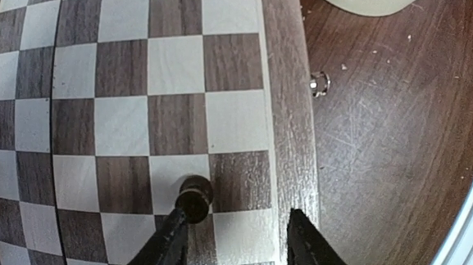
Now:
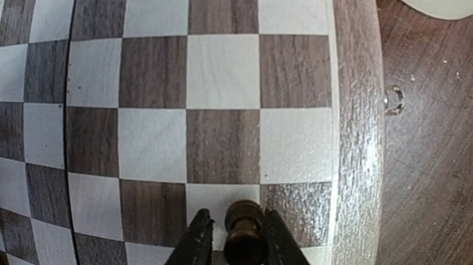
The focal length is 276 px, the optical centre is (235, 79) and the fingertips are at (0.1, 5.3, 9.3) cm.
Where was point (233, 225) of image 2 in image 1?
[187, 187]
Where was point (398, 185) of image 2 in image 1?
[339, 160]
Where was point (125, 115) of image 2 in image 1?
[100, 103]
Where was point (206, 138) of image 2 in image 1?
[163, 118]
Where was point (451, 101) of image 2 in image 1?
[383, 85]
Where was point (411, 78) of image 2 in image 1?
[342, 67]
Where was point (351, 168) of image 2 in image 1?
[285, 138]
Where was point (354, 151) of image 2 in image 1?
[286, 124]
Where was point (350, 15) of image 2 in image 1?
[277, 16]
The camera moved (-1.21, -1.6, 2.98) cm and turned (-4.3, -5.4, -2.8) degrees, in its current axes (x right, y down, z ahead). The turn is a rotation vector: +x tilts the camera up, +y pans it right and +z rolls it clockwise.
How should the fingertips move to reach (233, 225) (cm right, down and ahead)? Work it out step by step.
Match in image 1: (187, 187)
Lens distortion: too large to triangulate
Estimated depth ≈ 9.0 cm
Right of the camera ≈ -0.1 cm
Down from the camera ≈ 5.3 cm
From the fingertips = (right, down, depth) - fingertips = (-0.1, 5.3, 9.0) - (0.1, 5.3, 9.3) = (-0.2, 0.0, -0.3) cm
Between the fingers? yes
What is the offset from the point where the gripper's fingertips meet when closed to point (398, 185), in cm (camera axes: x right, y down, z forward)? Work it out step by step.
Match in image 1: (339, 160)
Lens distortion: too large to triangulate
Estimated depth ≈ 12.5 cm
Right of the camera ≈ 8.9 cm
Down from the camera ≈ 5.8 cm
From the fingertips = (right, down, depth) - fingertips = (8.9, 5.8, 12.5) - (0.1, 5.3, 9.3) = (8.8, 0.5, 3.2) cm
Between the fingers? no
